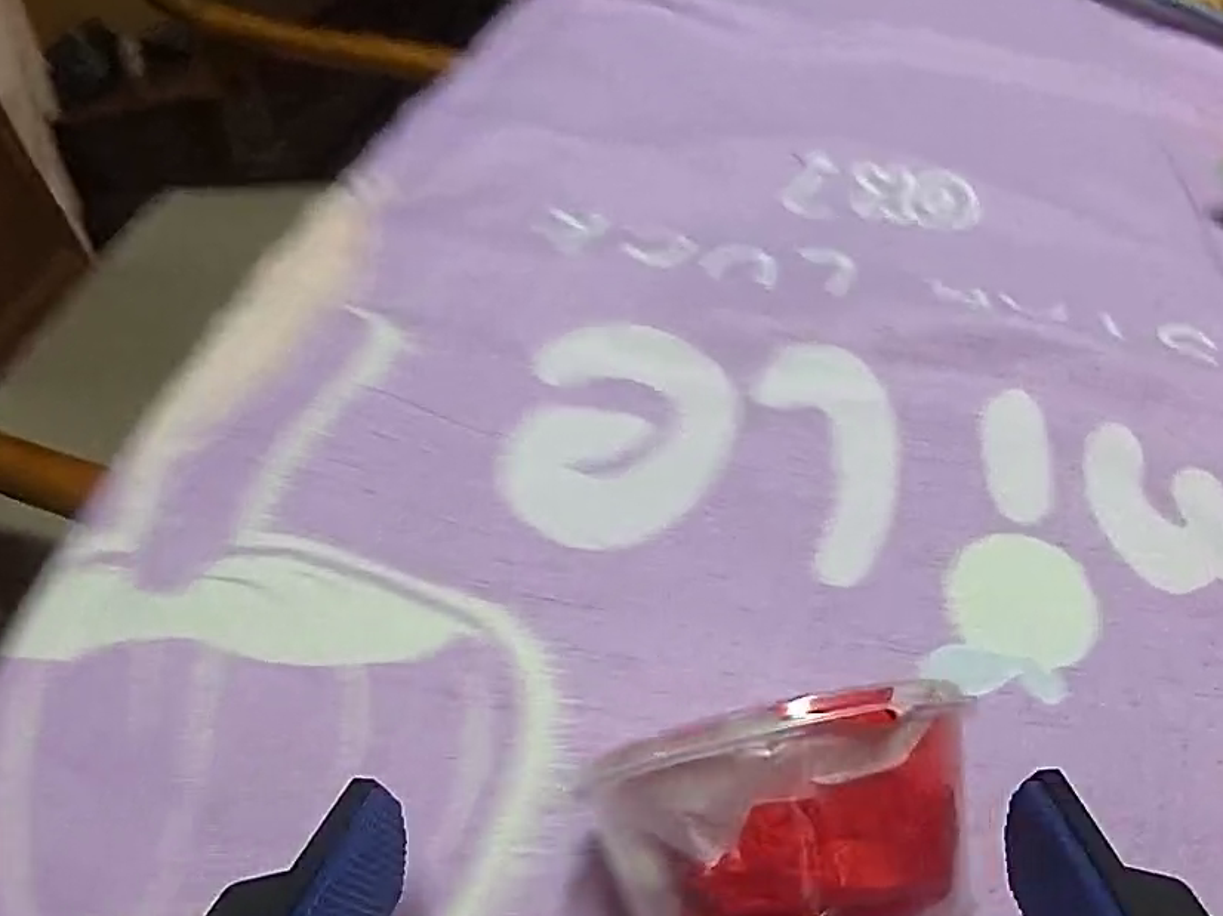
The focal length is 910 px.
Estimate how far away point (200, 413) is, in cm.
19.2
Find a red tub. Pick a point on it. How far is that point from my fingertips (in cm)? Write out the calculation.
Where the fingertips would meet: pixel (707, 785), depth ≈ 13.1 cm
Red tub: pixel (791, 848), depth ≈ 10.2 cm
Forward = object depth − fingertip depth = 10.2 − 13.1 = -2.9 cm
Right of the fingertips ≈ 1.0 cm
Down from the fingertips ≈ 0.0 cm
Distance = √(forward² + right² + down²) = √((-2.9)² + 1.0² + 0.0²) = 3.1 cm
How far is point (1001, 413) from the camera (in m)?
0.20
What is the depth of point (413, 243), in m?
0.23
